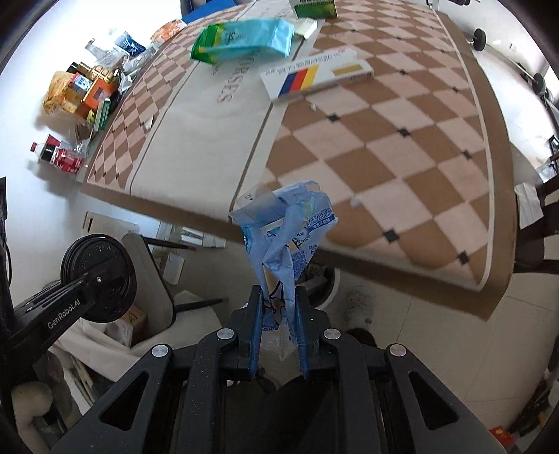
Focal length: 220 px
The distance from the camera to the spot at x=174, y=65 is 35.6 cm.
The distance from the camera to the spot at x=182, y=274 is 111.1 cm.
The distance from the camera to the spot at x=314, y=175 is 20.9 cm.
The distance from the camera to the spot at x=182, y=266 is 111.6 cm.
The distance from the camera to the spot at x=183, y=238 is 93.1 cm.
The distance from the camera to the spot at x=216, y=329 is 83.7 cm.
